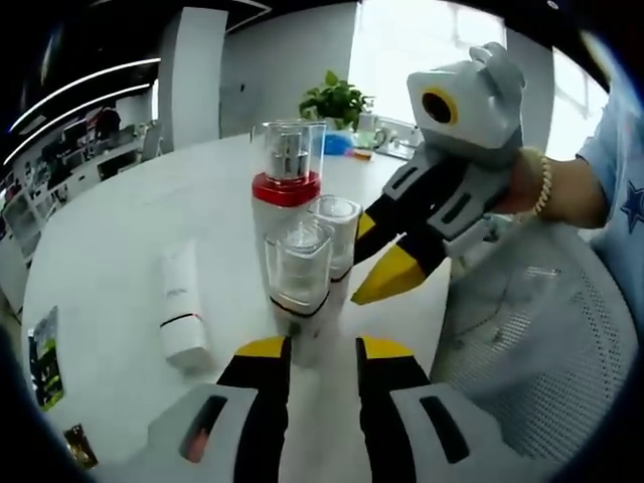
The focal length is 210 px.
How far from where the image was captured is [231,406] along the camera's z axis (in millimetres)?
48

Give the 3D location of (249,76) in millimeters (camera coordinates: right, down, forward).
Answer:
(-1181, -2528, 2398)

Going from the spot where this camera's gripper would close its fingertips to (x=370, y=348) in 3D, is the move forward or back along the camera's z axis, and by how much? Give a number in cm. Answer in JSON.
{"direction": "back", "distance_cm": 3.1}

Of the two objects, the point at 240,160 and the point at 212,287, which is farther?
the point at 240,160

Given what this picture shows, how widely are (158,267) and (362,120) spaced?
71.0 centimetres

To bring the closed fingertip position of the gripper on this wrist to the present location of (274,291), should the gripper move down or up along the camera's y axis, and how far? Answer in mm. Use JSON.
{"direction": "up", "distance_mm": 25}

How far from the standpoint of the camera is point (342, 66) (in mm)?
1908

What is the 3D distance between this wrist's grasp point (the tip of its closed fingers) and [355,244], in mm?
62

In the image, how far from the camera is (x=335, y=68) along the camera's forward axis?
1953 millimetres

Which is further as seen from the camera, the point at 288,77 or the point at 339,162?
the point at 288,77

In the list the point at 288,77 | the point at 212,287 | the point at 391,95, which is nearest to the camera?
the point at 212,287

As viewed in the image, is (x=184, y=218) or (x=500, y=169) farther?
(x=184, y=218)

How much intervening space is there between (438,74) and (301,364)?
8.89 inches

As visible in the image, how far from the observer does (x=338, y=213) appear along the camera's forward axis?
10.9 centimetres

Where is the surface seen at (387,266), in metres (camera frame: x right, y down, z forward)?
(0.037, 0.015, 0.124)

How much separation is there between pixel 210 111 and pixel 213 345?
307.7 cm

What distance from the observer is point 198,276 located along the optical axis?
0.218 m

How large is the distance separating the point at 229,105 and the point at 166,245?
3.664 metres

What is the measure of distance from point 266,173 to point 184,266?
169 millimetres

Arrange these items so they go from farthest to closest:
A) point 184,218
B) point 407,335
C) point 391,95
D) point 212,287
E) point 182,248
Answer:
point 391,95 → point 184,218 → point 182,248 → point 212,287 → point 407,335

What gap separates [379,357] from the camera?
85 mm

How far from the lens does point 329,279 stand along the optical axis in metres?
0.112

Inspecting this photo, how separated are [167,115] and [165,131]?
22.7cm

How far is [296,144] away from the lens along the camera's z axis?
10.8 centimetres

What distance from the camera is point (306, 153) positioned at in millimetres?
115

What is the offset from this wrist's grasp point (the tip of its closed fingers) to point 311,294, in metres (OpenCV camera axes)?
(-0.004, -0.026, -0.026)

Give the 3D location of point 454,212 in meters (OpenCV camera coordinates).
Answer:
(0.078, -0.018, 0.112)
